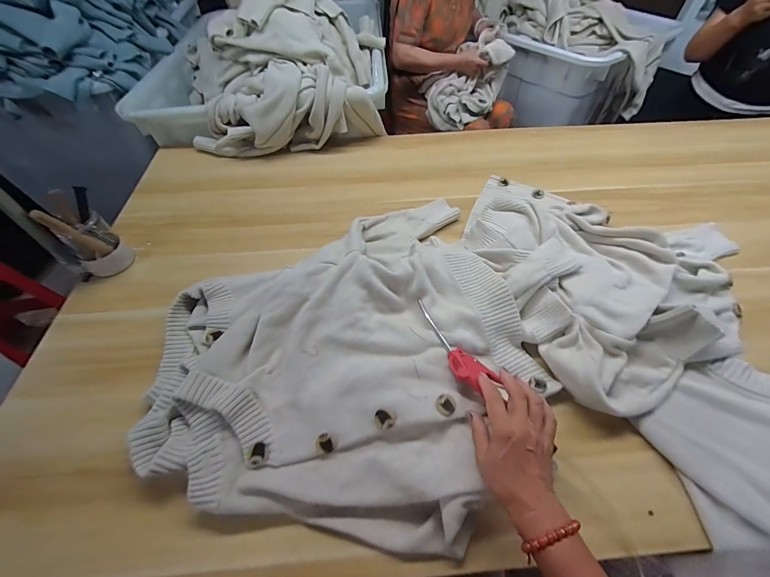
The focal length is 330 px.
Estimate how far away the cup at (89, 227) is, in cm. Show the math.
Edges: (49, 192), (127, 269)
Real size ≈ 20.8 cm
Size in pixels = √((127 - 49)² + (269 - 192)²) = 110 px
Distance = focal length × real size / size in pixels = 330 × 20.8 / 110 = 62.4 cm
